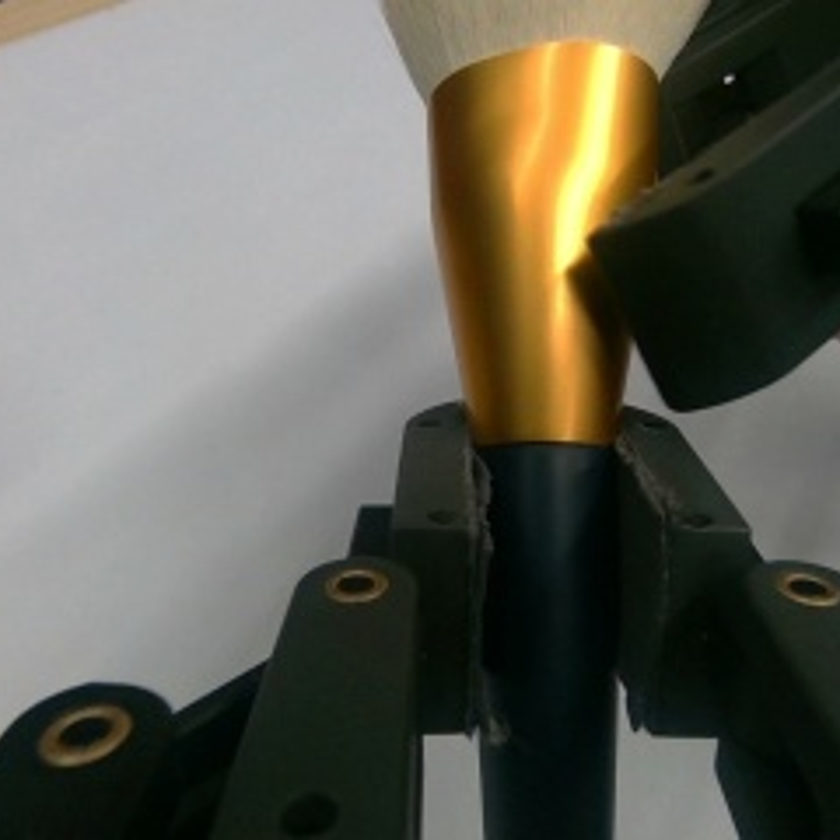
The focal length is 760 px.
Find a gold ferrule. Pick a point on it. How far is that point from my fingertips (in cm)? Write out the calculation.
Where the fingertips would meet: pixel (537, 463), depth: about 11.2 cm
Gold ferrule: pixel (544, 113), depth: about 7.6 cm
Ahead = object depth - fingertip depth = 7.6 - 11.2 = -3.6 cm
Right of the fingertips: about -0.3 cm
Down from the fingertips: about -3.8 cm
Distance = sqrt(ahead^2 + right^2 + down^2) = sqrt((-3.6)^2 + (-0.3)^2 + (-3.8)^2) = 5.2 cm
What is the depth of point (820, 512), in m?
0.21
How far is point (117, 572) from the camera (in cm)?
18.4
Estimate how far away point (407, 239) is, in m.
0.28
